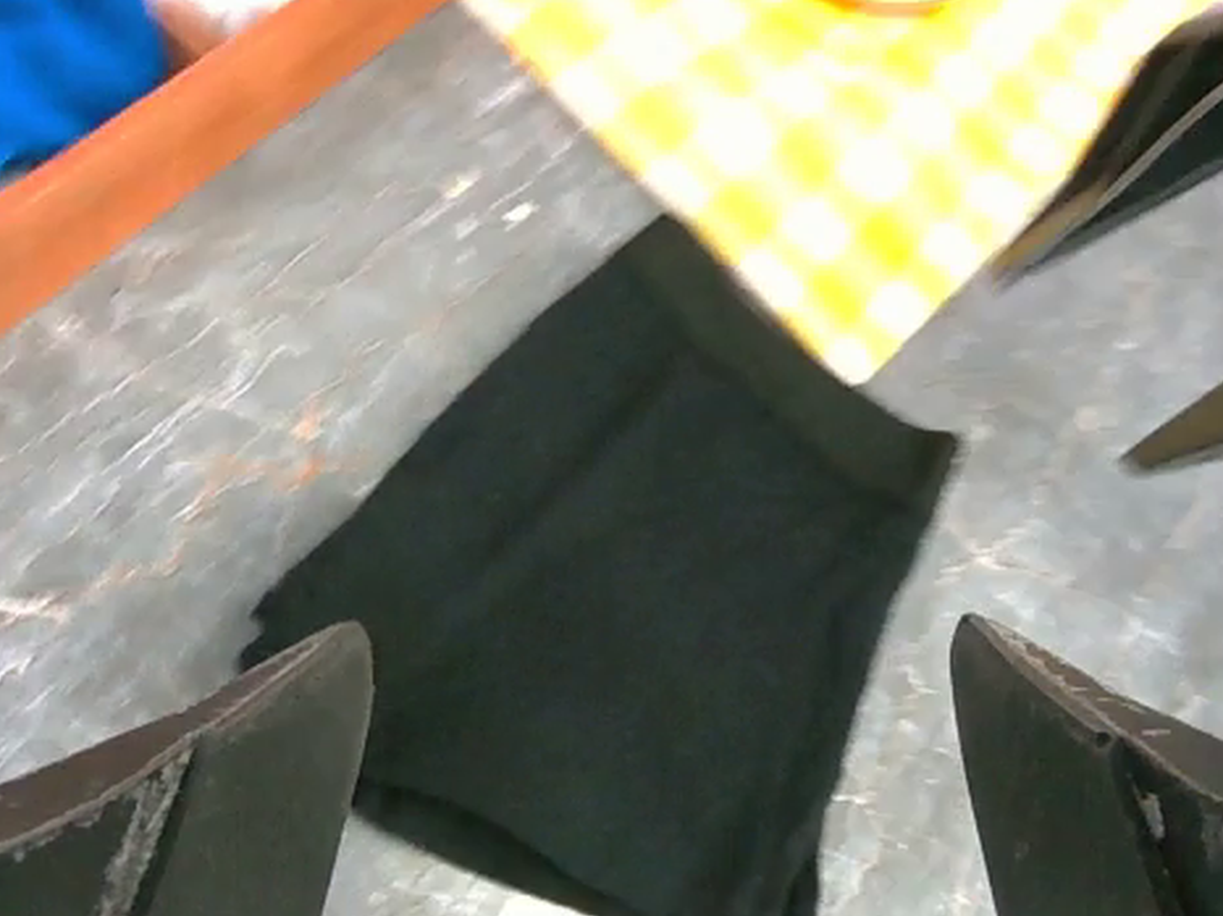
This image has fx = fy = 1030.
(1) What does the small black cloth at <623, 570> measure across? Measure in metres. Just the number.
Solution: 0.180
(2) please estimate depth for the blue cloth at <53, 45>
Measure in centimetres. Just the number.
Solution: 28.6
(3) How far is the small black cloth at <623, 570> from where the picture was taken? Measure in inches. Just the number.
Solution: 13.8
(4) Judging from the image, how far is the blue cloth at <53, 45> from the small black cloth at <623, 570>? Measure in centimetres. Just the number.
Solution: 22.7
